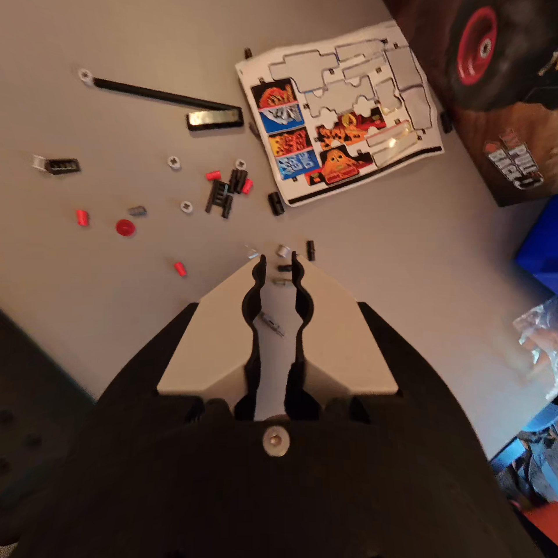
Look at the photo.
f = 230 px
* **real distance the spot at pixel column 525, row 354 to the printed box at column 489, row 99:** 21.6 cm
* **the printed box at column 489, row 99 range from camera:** 16.2 cm
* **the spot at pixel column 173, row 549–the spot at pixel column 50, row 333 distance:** 19.0 cm
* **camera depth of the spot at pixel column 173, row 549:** 3.7 cm
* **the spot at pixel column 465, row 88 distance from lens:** 16.9 cm
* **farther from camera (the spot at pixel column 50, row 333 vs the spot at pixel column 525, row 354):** The spot at pixel column 525, row 354
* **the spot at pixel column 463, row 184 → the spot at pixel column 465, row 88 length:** 6.8 cm
